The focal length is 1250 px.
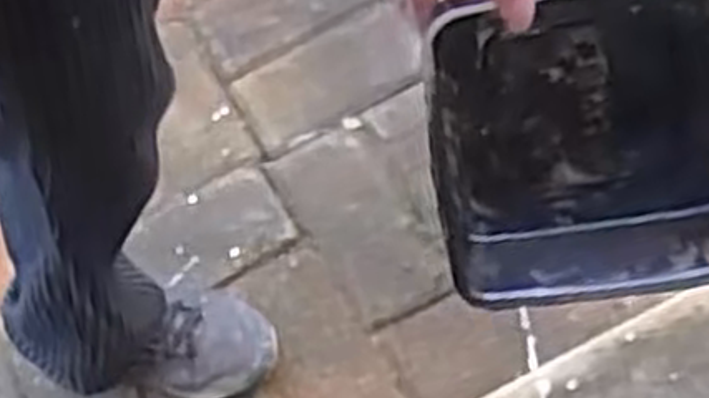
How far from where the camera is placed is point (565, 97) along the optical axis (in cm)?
64.6

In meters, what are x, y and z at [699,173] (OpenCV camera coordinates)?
(0.175, -0.014, 0.669)

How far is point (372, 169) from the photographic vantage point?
4.237ft

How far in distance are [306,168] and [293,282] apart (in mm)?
128

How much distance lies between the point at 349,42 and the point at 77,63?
72.0cm

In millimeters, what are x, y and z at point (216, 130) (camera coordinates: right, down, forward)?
(-146, -73, 1320)

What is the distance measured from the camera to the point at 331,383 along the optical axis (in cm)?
119.6

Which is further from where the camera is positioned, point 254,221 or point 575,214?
point 254,221

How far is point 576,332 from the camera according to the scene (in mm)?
1216

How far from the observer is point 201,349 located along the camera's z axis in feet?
3.83

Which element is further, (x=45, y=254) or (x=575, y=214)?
(x=45, y=254)

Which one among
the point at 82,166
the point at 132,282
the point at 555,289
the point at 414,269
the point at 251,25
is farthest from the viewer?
the point at 251,25

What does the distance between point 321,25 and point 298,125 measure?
129mm

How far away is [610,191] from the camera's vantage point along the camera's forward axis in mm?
674

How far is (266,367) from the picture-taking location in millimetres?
1179

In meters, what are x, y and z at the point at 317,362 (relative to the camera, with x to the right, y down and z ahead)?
(-0.036, 0.156, 1.207)

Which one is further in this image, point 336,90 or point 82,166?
point 336,90

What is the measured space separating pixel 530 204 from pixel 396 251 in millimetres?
585

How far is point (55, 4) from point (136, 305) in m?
0.51

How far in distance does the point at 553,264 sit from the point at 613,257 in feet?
0.10

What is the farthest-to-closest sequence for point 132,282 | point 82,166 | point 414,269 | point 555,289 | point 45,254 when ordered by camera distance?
point 414,269, point 132,282, point 45,254, point 82,166, point 555,289

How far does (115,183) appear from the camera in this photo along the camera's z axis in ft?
2.75

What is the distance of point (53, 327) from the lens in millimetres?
997
